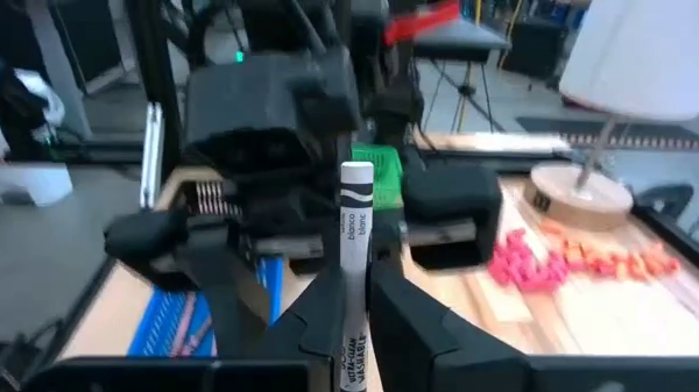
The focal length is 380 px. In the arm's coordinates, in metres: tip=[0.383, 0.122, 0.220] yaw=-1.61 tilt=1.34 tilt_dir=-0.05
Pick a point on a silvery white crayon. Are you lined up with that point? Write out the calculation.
Silvery white crayon: at (355, 251)
Where the gripper would land if it went straight down: (361, 275)
Error right in the image ≈ -0.003 m
Error up in the image ≈ -0.002 m
Image right, in the arm's axes = (cos(yaw), sin(yaw)) = (cos(-1.61), sin(-1.61)) = (-0.039, -0.999)
Image up, in the arm's axes = (-sin(yaw), cos(yaw)) = (0.999, -0.039)
Move = error right × image right + error up × image up = -0.003 × (-0.039, -0.999) + (-0.002) × (0.999, -0.039) = (-0.002, 0.003) m
Goal = tip + move = (0.383, 0.122) + (-0.002, 0.003) = (0.381, 0.125) m
Length of the move = √((-0.002)² + 0.003²) = 0.004 m
Lined up (within 0.02 m)? 0.004 < 0.02, so yes
